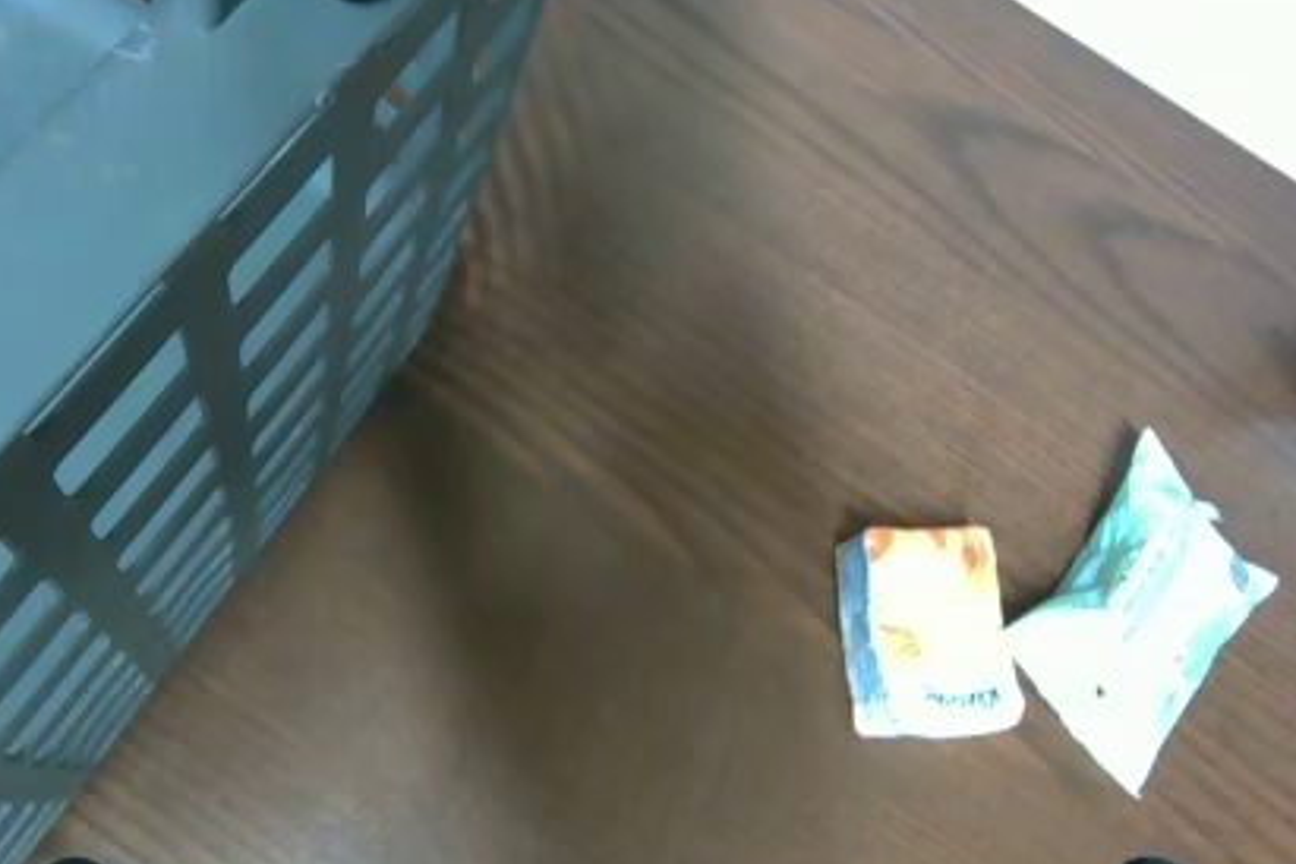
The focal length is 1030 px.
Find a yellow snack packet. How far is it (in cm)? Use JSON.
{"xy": [931, 682], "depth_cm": 36.2}
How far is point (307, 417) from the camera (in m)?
0.262
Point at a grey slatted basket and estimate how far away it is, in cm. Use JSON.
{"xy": [83, 316], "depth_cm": 8.7}
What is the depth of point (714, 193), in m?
0.430
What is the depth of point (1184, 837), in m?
0.397
